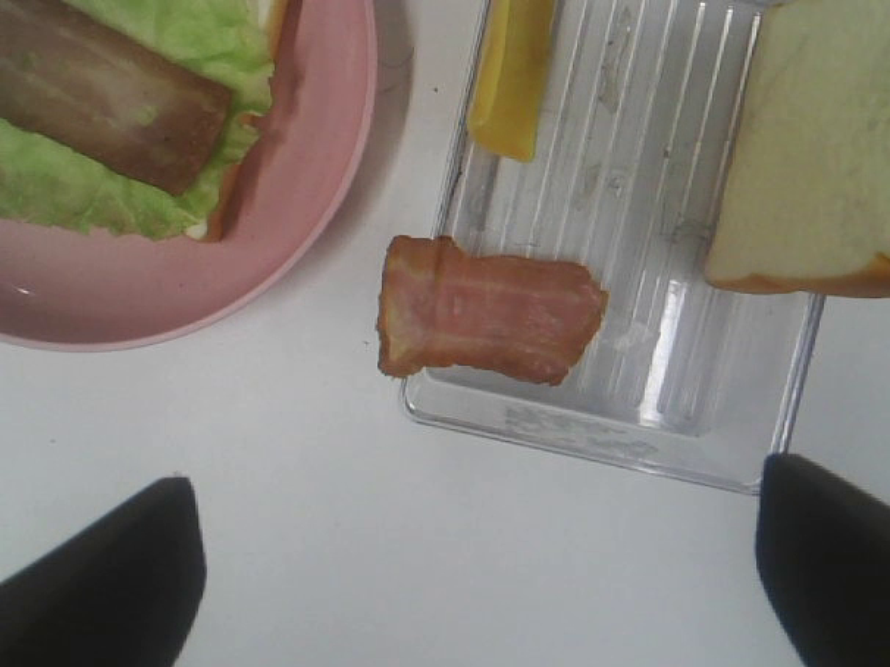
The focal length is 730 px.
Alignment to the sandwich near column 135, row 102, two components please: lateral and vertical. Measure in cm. I'd say 11.2 centimetres left and 5.3 centimetres up.
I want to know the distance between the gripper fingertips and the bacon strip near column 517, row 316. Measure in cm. Distance is 16.3 centimetres.
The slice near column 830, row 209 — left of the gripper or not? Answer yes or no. no
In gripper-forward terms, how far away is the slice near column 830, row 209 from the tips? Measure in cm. 10.8 centimetres.
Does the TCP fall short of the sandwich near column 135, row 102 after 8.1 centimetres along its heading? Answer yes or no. yes
